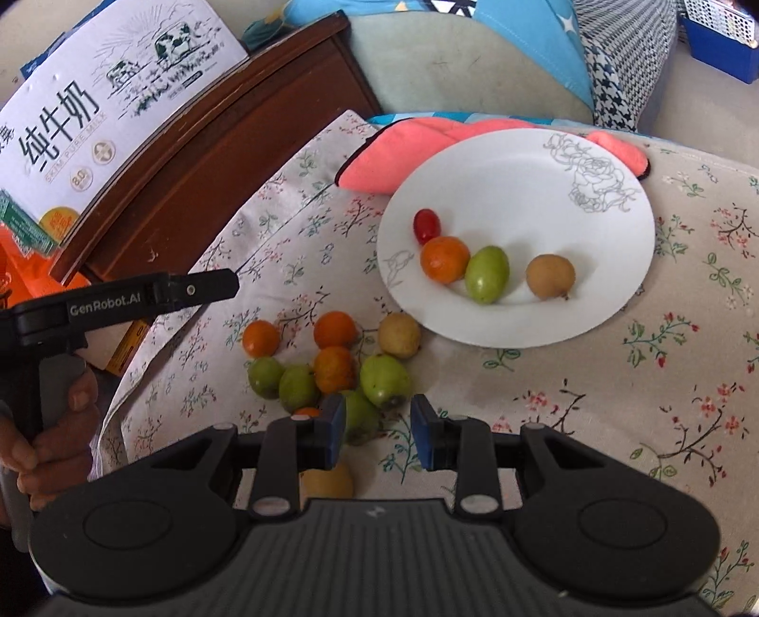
* **which farther the green fruit at (486, 277) vs the white plate:** the white plate
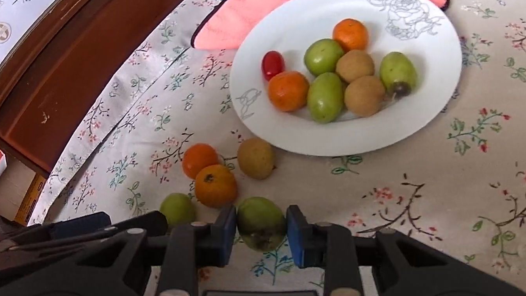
* **which farther the white plate vs the wooden headboard:** the wooden headboard
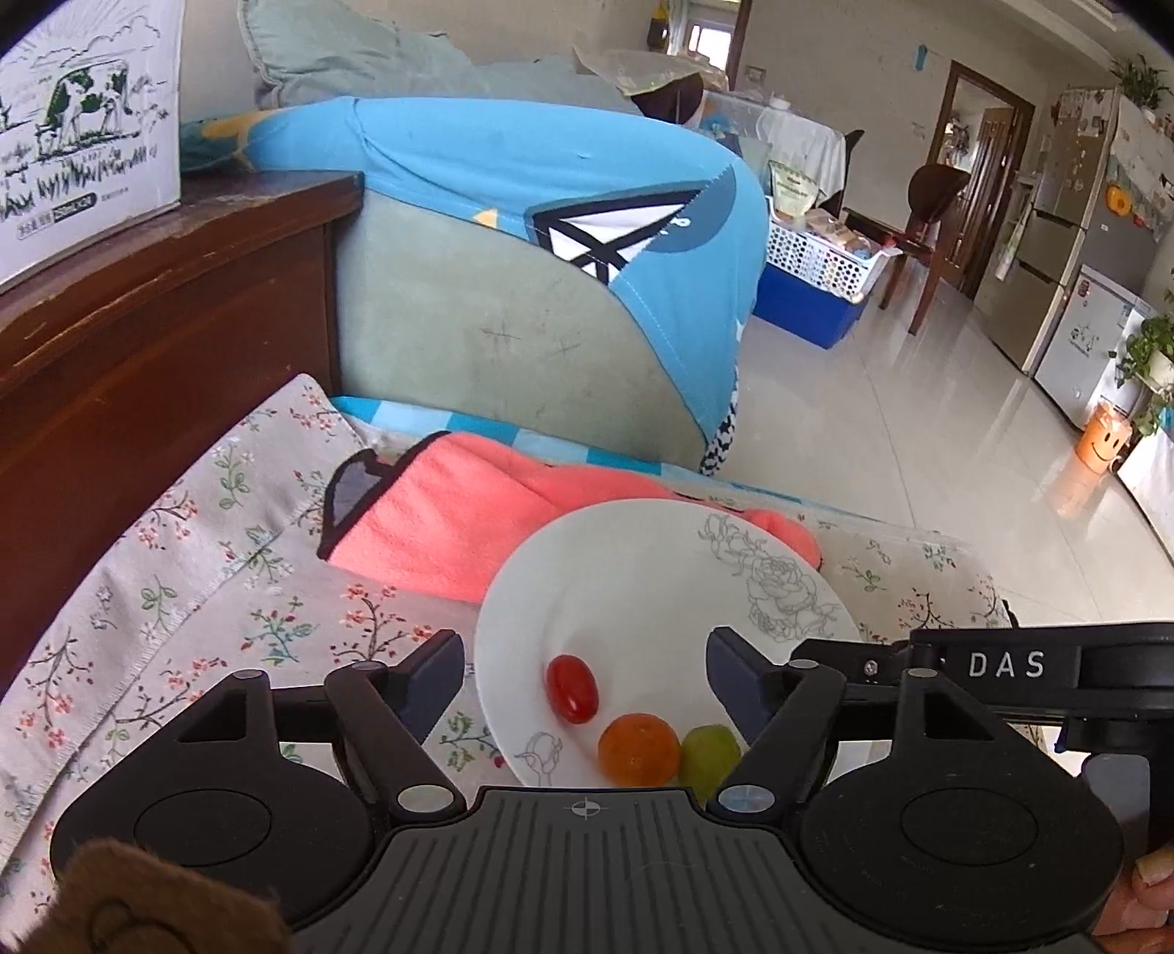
* **which farther the green fruit vs the pink towel:** the pink towel
